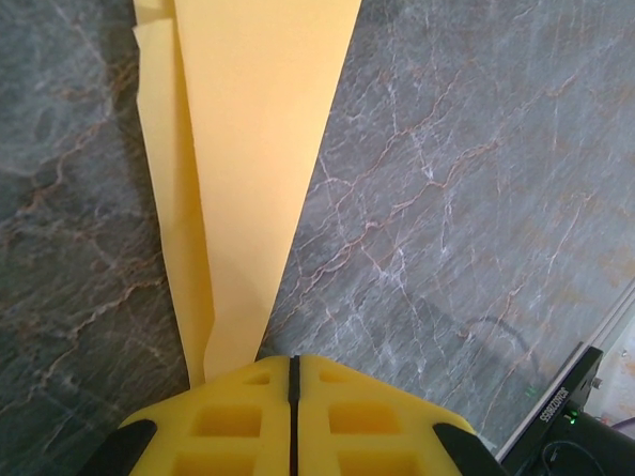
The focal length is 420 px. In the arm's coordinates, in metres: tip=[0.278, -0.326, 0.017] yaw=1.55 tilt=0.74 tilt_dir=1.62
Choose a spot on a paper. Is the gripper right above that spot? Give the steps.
Paper: pixel (263, 31)
Going straight down, the gripper lands at: (279, 365)
Offset right in the picture ~ -0.001 m
Offset up in the picture ~ 0.070 m
Picture right, in the arm's axes = (cos(yaw), sin(yaw)) = (cos(1.55), sin(1.55)) = (0.021, 1.000)
Picture up, in the arm's axes = (-sin(yaw), cos(yaw)) = (-1.000, 0.021)
Move = offset right * picture right + offset up * picture up = -0.001 * (0.021, 1.000) + 0.070 * (-1.000, 0.021) = (-0.070, 0.000) m
Target = tip + move = (0.278, -0.326) + (-0.070, 0.000) = (0.208, -0.326) m
Distance to move = sqrt((-0.070)**2 + 0.000**2) = 0.070 m
Lined up (within 0.02 m)? 0.070 >= 0.02, so no
